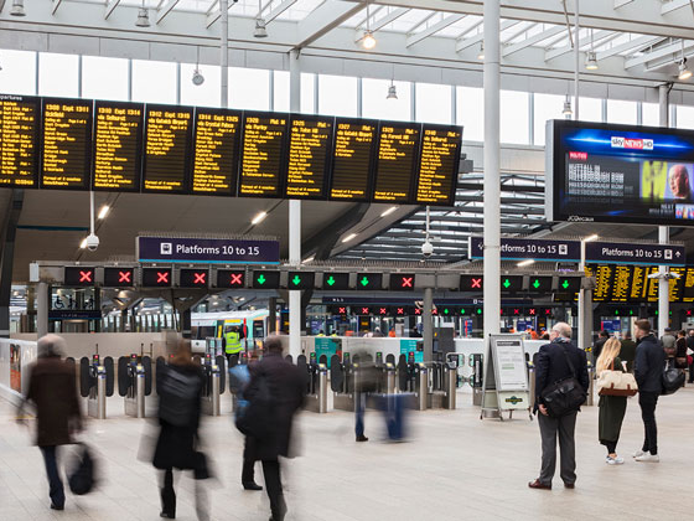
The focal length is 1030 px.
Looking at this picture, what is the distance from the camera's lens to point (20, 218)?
30.9m

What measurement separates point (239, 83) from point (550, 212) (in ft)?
51.3

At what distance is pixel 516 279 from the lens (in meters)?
22.1

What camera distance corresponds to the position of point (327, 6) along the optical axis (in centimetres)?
2329

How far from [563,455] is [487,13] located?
9.55 meters

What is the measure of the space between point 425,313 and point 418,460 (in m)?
9.82

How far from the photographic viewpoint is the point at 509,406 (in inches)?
665

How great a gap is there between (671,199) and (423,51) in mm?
11583

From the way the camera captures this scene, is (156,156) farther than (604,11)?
No

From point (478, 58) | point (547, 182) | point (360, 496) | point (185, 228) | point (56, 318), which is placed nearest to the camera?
point (360, 496)

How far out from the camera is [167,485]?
7.97 m

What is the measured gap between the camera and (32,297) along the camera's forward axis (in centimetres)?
4706

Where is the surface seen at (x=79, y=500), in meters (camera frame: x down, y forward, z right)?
(2.10, 8.93, -2.33)

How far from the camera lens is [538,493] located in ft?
30.8

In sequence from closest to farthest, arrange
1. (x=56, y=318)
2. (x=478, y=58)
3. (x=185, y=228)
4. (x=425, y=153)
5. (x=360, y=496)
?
1. (x=360, y=496)
2. (x=425, y=153)
3. (x=478, y=58)
4. (x=185, y=228)
5. (x=56, y=318)

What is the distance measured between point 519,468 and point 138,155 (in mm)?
8942

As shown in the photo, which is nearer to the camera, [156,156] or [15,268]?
[156,156]

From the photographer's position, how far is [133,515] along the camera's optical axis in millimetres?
8283

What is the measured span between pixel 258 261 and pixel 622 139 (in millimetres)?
7896

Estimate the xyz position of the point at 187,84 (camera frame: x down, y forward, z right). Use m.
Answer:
(-4.91, 28.69, -4.46)

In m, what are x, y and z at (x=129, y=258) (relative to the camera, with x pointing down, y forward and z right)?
(-0.06, 33.41, -7.10)

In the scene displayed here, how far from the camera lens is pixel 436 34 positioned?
26.8m

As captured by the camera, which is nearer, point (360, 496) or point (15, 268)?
point (360, 496)
